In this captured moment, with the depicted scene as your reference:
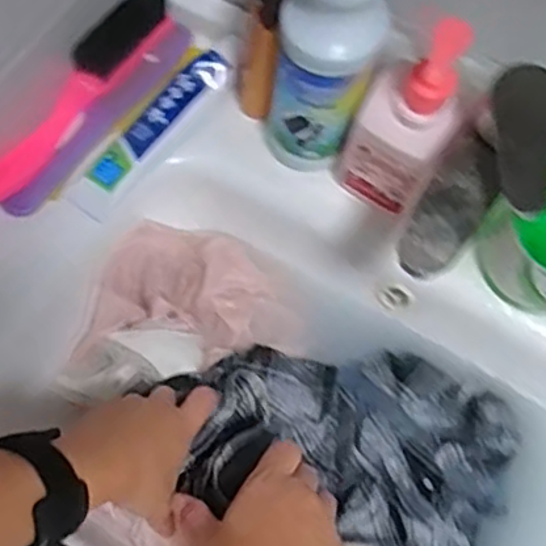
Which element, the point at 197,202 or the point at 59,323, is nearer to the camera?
the point at 59,323

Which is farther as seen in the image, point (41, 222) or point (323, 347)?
point (323, 347)

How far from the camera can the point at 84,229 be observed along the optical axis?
56.5 cm

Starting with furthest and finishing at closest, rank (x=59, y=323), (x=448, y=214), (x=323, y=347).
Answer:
(x=323, y=347), (x=59, y=323), (x=448, y=214)

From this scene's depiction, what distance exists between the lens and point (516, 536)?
585 mm

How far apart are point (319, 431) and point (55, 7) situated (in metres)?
0.358

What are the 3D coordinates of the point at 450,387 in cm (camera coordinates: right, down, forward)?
(13.3, 8.9, 59.9)

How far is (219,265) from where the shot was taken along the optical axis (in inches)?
24.25

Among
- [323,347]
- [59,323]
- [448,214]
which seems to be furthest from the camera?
[323,347]

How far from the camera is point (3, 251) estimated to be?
1.793 feet

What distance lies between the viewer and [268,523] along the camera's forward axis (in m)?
0.395

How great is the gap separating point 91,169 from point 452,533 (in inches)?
14.71

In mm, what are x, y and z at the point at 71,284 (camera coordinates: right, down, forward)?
(-151, 8, 562)

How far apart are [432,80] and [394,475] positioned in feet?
0.904

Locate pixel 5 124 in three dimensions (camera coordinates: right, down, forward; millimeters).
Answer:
(-192, -106, 543)

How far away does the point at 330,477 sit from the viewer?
1.808ft

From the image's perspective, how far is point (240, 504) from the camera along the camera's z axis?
1.350 ft

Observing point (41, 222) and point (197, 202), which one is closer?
point (41, 222)

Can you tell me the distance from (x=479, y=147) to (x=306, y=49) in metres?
0.123

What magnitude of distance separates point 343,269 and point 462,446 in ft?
0.528

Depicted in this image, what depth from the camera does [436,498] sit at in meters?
0.556

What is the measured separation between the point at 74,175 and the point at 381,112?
0.750ft

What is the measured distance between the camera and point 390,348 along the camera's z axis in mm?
626
